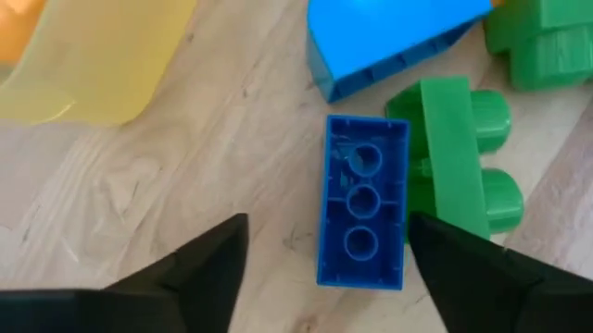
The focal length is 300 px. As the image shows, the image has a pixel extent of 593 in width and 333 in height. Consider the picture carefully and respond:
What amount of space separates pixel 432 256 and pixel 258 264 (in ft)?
0.26

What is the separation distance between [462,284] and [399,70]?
97mm

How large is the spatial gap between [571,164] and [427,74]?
0.08m

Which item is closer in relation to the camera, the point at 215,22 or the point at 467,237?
the point at 467,237

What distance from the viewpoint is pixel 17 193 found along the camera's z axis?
0.14 meters

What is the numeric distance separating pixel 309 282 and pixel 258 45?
11.4 centimetres

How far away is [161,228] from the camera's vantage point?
0.14 metres

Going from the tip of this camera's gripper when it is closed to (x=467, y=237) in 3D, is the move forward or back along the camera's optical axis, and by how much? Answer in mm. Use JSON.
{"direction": "back", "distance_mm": 28}

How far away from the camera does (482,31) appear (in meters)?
0.14

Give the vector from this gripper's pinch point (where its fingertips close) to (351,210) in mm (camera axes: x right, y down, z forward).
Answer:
(10, -4, 3)

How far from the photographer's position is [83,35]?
0.08 meters

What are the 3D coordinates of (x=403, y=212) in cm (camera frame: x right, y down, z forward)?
(3.8, 1.5, 10.9)

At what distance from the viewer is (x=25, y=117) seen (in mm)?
90

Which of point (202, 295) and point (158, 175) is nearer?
point (202, 295)

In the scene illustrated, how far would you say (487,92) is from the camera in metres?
0.12

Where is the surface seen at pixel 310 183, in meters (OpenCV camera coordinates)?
(0.006, 0.006, 0.140)

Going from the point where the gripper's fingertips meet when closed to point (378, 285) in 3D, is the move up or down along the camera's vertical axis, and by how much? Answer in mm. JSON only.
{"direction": "down", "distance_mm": 23}

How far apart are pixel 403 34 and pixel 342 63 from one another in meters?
0.02

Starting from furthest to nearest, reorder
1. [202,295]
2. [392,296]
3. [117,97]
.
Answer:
[392,296] > [117,97] > [202,295]

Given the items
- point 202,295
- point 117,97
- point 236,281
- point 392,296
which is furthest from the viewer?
point 392,296

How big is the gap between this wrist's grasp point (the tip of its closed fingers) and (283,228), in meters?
0.04

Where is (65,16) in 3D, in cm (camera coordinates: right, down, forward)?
(-6.0, -4.0, 7.7)

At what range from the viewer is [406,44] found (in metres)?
0.11

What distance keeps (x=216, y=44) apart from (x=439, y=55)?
106 millimetres

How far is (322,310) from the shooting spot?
0.14m

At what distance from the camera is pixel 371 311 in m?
0.14
